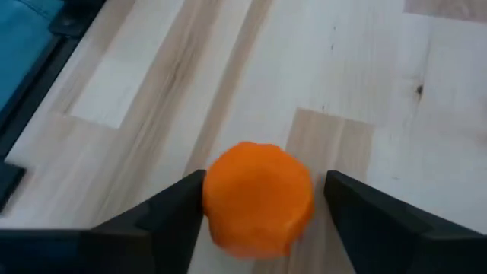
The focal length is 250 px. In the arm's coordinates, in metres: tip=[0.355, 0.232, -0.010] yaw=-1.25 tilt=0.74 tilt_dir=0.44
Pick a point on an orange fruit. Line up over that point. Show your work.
Orange fruit: at (259, 199)
Spot straight below the gripper: (268, 179)
Offset right in the picture: about -0.003 m
Offset up in the picture: about -0.012 m
Picture right, in the arm's axes = (cos(yaw), sin(yaw)) = (cos(-1.25), sin(-1.25)) = (0.315, -0.949)
Picture up, in the arm's axes = (-sin(yaw), cos(yaw)) = (0.949, 0.315)
Move = offset right * picture right + offset up * picture up = -0.003 * (0.315, -0.949) + (-0.012) * (0.949, 0.315) = (-0.012, -0.001) m
New position = tip + move = (0.355, 0.232) + (-0.012, -0.001) = (0.343, 0.231) m
Distance to move = sqrt((-0.012)^2 + (-0.001)^2) = 0.012 m
Lined up before moving (within 0.02 m)? 0.012 < 0.02, so yes
